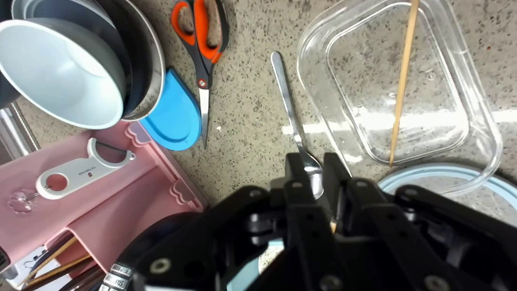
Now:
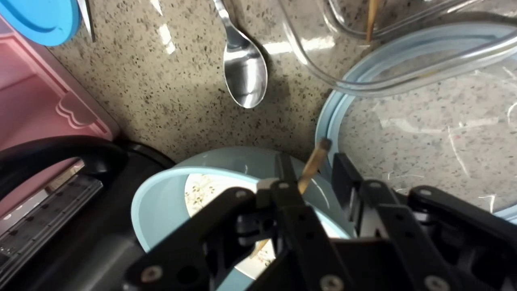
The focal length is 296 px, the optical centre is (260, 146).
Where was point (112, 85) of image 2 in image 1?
[210, 176]
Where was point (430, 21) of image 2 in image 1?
[427, 160]
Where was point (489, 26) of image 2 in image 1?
[461, 167]
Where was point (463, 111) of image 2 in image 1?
hidden
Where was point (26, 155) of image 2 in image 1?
[169, 226]
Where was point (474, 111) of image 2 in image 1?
hidden
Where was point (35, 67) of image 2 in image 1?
[158, 161]
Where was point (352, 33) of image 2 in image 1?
[379, 161]
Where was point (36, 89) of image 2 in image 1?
[158, 177]
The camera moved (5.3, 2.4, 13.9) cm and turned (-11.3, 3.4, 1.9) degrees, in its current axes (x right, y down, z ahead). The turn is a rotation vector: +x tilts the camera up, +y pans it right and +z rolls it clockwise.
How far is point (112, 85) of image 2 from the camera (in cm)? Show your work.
Match in image 1: (210, 176)
Lens distortion: small
Without the rotation = (210, 176) rotated by (11.3, -3.4, -1.9) degrees = (192, 119)
Parallax in x = 192 - 112 = 80 px
Pixels from centre = 192 - 260 = -68 px
Depth = (focal length * move right - pixels from centre * move ahead) / parallax = (296 * 5.3 - (-68) * 13.9) / 80 = (1568.8 - (-945.2)) / 80 = 2514 / 80 = 31.4 cm
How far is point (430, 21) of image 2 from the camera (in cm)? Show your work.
Match in image 1: (427, 160)
Lens distortion: small
Without the rotation = (427, 160) rotated by (11.3, -3.4, -1.9) degrees = (406, 97)
Parallax in y = 97 - 21 = 76 px
Pixels from centre = 97 - 146 = -49 px
Depth = (focal length * move down - pixels from centre * move ahead) / parallax = (296 * 2.4 - (-49) * 13.9) / 76 = (710.4 - (-681.1)) / 76 = 1391.5 / 76 = 18.3 cm
